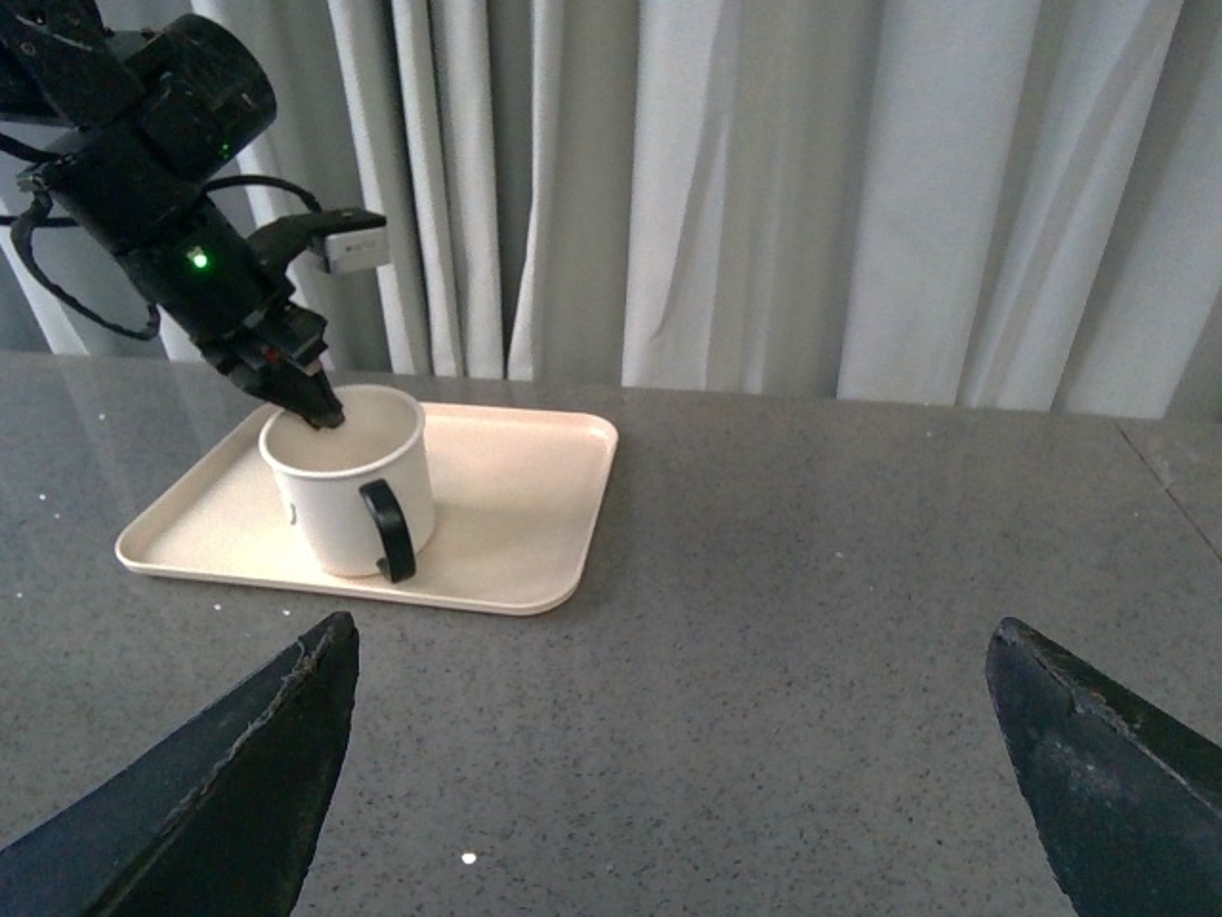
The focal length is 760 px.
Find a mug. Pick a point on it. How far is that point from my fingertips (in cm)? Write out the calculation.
Where the fingertips would meet: pixel (671, 638), depth: about 10.0 cm
Mug: pixel (354, 486), depth: about 43.0 cm
Ahead = object depth - fingertip depth = 43.0 - 10.0 = 33.0 cm
Right of the fingertips: about -15.4 cm
Down from the fingertips: about -1.2 cm
Total distance = sqrt(ahead^2 + right^2 + down^2) = sqrt(33.0^2 + (-15.4)^2 + (-1.2)^2) = 36.4 cm
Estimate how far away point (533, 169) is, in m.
0.592
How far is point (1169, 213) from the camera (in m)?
0.542
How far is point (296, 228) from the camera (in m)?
0.411
